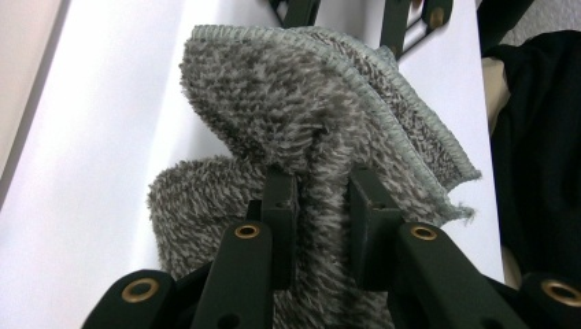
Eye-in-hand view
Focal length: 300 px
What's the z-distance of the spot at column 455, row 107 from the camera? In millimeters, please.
197 mm

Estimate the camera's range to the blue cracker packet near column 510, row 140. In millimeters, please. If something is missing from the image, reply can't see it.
can't see it

